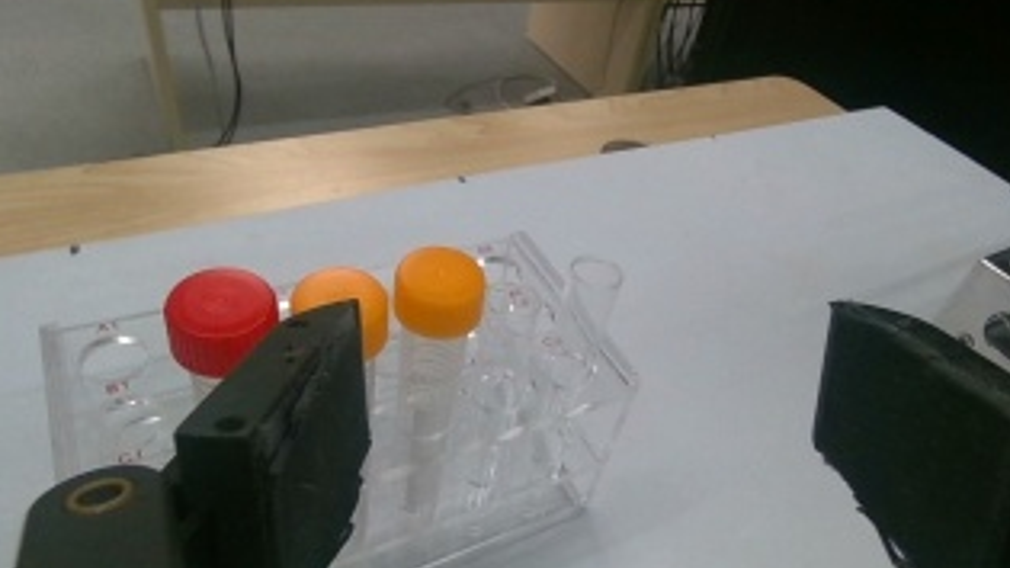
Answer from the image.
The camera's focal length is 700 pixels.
Assuming the lens faces south, is the red cap located at (x=222, y=300) west or east of the orange-capped plastic tube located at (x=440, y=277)?

east

If the orange-capped plastic tube drifted to the right in the image, would it gain clearance from the red cap located at (x=222, y=300)?

yes

